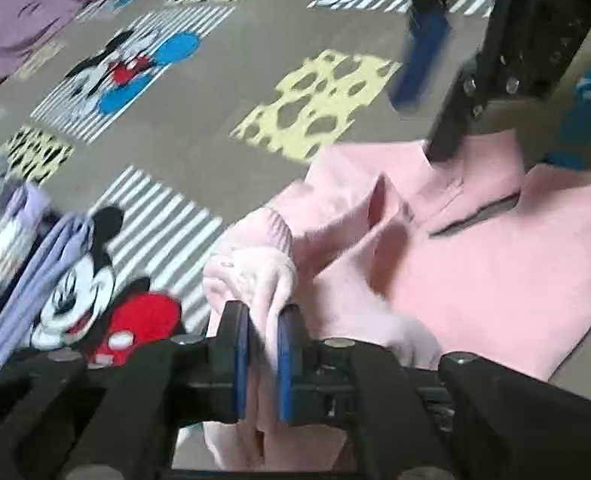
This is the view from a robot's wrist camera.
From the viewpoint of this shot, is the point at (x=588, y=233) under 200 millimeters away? Nope
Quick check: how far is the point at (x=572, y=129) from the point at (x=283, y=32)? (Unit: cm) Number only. 40.4
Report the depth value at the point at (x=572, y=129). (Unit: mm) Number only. 359
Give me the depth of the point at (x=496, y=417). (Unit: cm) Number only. 7.5
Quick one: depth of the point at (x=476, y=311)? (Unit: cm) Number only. 29.2
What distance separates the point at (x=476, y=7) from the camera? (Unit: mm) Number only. 504
